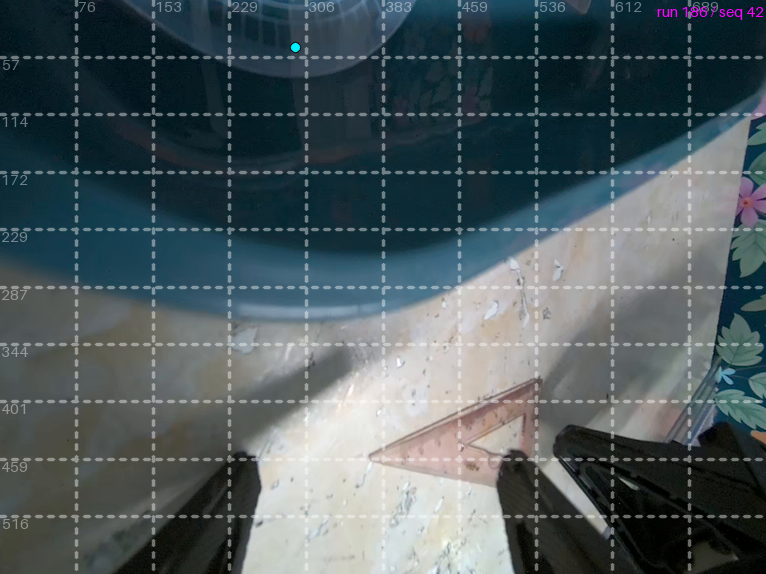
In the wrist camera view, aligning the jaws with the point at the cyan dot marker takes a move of 2.3 centimeters left and 9.9 centimeters up.
